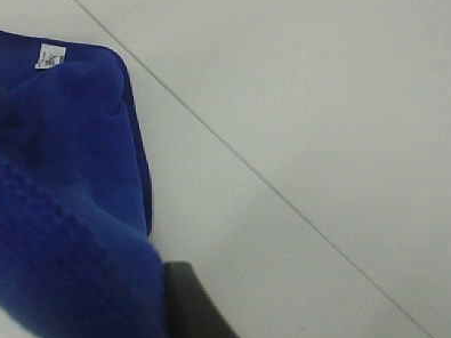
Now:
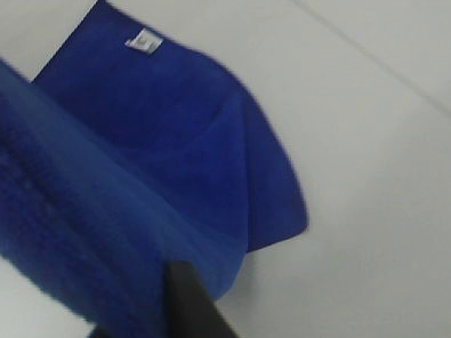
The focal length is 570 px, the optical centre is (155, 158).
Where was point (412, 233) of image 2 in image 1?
[257, 325]
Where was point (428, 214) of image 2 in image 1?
[273, 305]
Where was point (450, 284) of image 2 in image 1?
out of view
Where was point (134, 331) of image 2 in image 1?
on the gripper
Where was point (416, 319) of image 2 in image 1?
out of view
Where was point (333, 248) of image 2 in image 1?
out of view
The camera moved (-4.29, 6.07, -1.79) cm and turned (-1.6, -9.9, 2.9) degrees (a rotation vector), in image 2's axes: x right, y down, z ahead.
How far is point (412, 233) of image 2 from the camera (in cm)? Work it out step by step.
Match in image 1: (257, 325)
Lens distortion: small
With the camera's turn undone = (257, 325) rotated by (1.6, 9.9, -2.9) degrees = (370, 307)
Disparity in y = 307 - 233 = 74 px
Pixels from centre = 307 - 158 = 149 px
Depth = (focal length × move down - pixels from centre × move ahead) / disparity = (570 × 6.07 - 149 × (-1.79)) / 74 = (3459.9 - (-266.71)) / 74 = 3726.61 / 74 = 50.4 cm
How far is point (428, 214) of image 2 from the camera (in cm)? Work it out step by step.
Match in image 1: (273, 305)
Lens distortion: small
With the camera's turn undone = (273, 305) rotated by (1.6, 9.9, -2.9) degrees = (387, 287)
Disparity in y = 287 - 214 = 73 px
Pixels from centre = 287 - 158 = 129 px
Depth = (focal length × move down - pixels from centre × move ahead) / disparity = (570 × 6.07 - 129 × (-1.79)) / 73 = (3459.9 - (-230.91)) / 73 = 3690.81 / 73 = 50.6 cm
